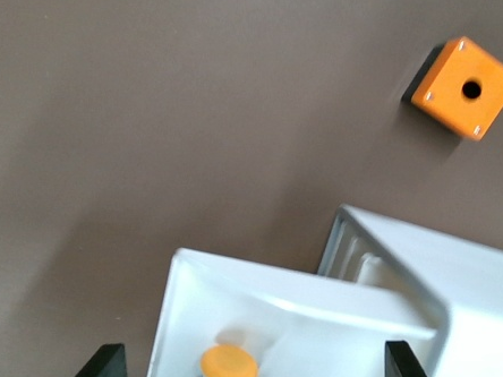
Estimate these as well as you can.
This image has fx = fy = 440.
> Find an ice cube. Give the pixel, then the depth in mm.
There isn't an ice cube in this view.
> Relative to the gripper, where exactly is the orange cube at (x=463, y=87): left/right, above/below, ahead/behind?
Approximately 195 millimeters right, 131 millimeters up and 293 millimeters forward.
